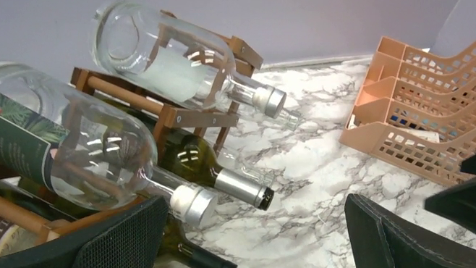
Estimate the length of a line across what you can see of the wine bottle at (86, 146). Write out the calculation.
Physical size ≈ 8.8 cm
Edges: (62, 196), (107, 105)
Apparent size = √((107 − 62)² + (196 − 105)²) = 102 px
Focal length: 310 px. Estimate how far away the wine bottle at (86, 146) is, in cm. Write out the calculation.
Distance = focal length × physical size / apparent size = 310 × 8.8 / 102 = 26.7 cm
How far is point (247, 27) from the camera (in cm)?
69.9
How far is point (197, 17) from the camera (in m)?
0.64
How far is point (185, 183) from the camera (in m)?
0.28
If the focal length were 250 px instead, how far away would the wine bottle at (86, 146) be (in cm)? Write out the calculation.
Distance = focal length × physical size / apparent size = 250 × 8.8 / 102 = 21.6 cm
